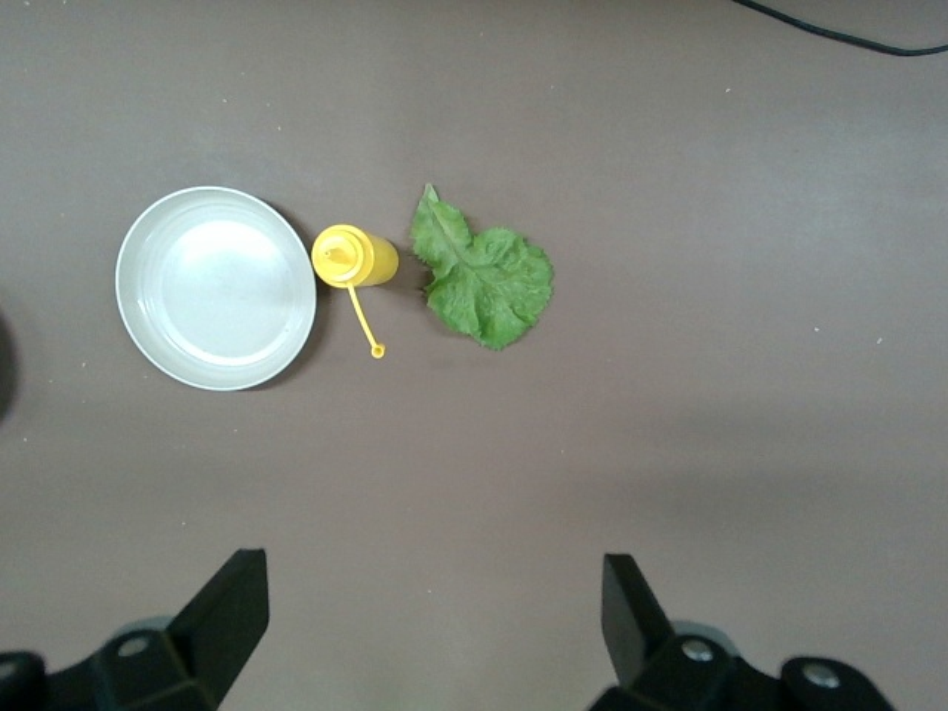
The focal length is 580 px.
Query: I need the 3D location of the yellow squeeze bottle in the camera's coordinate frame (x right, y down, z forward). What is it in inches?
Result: -3.7, -3.0, 16.8
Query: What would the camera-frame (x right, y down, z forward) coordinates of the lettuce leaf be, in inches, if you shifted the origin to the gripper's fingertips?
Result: 0.6, -5.2, 15.6
